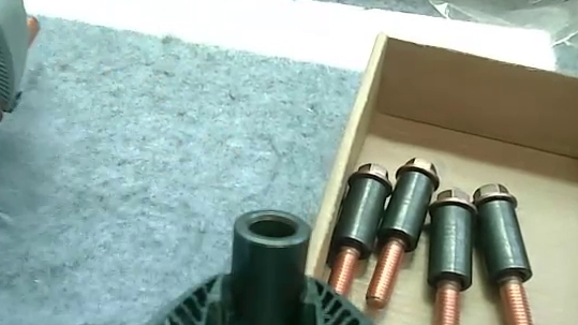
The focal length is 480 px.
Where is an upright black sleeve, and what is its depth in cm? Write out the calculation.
Position in the image: (268, 251)
Opposite edges: (231, 284), (302, 291)
Apparent size = sqrt((302 - 231)^2 + (291 - 284)^2) = 71 px
Real size: about 1.7 cm
Depth = focal length * real size / apparent size = 480 * 1.7 / 71 = 11.5 cm
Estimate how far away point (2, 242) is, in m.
0.21
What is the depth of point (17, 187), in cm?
23.0
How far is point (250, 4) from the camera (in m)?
0.33
